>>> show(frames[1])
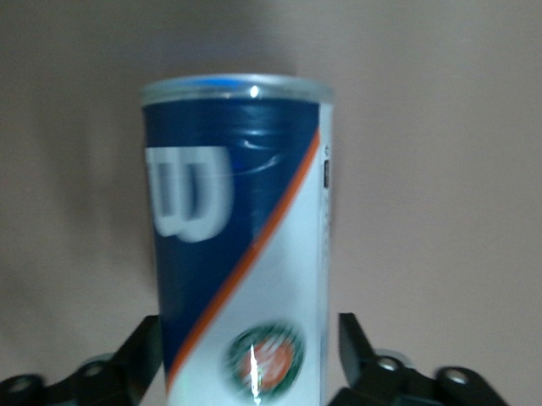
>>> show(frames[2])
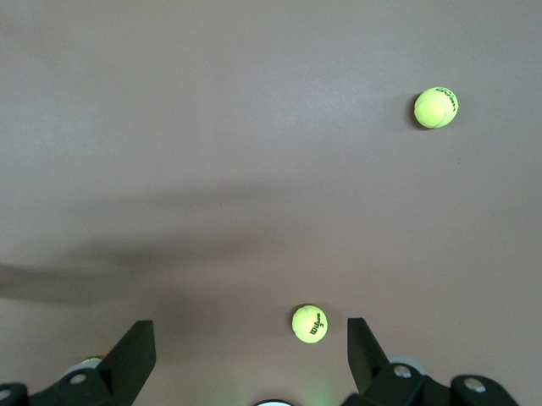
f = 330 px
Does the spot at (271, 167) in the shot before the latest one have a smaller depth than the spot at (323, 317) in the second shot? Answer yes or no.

yes

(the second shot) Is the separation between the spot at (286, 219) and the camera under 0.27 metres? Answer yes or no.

no

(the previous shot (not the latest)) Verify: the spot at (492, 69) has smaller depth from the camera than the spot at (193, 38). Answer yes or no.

no

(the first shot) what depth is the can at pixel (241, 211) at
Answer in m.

0.100 metres

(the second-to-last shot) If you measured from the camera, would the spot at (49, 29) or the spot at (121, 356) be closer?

the spot at (121, 356)

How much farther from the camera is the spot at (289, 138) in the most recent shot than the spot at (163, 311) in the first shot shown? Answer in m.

0.483 metres

